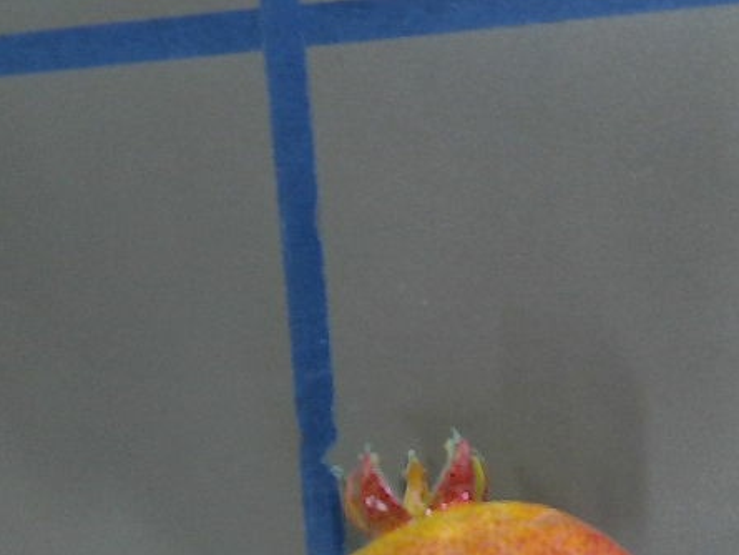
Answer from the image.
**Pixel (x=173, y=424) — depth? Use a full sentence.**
The picture puts pixel (x=173, y=424) at a depth of 19.3 centimeters.

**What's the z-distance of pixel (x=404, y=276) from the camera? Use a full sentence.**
The camera sees pixel (x=404, y=276) at a depth of 18.4 centimeters.

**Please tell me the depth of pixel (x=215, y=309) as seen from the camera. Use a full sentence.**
The camera depth at pixel (x=215, y=309) is 19.1 centimeters.

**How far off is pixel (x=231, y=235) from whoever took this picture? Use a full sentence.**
From the lens, pixel (x=231, y=235) is about 18.9 centimeters away.

